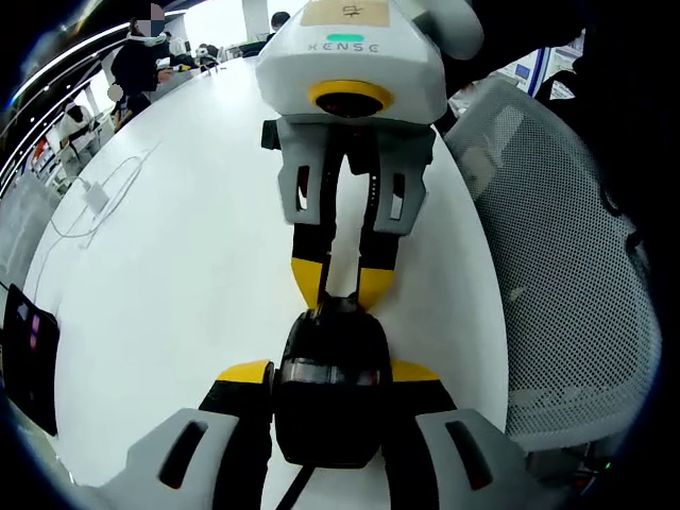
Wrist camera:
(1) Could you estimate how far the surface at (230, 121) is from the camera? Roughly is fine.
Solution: 37 centimetres.
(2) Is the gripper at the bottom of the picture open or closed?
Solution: Partly open, around a black object
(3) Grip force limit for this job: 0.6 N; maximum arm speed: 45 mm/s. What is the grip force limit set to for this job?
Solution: The grip force limit is 0.6 N.
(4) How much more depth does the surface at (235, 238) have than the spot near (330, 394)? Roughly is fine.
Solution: 14 centimetres.
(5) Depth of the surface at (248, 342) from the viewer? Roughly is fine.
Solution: 16 centimetres.
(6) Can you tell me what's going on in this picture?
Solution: Two grippers with yellow-tipped fingers are at a black object above a white table, with a mesh chair on the right and people in the background.
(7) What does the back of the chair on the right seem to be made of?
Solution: It seems to be made of a light grey mesh.
